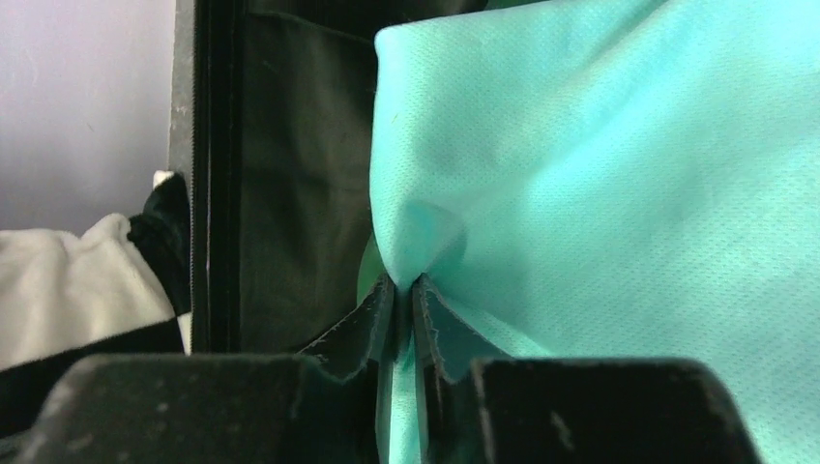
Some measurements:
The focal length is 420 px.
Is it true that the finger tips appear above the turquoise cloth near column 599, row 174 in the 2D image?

no

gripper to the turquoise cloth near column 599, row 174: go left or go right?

right

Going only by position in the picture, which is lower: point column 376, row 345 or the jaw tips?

point column 376, row 345

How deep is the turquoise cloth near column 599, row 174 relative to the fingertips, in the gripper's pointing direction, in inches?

1.1

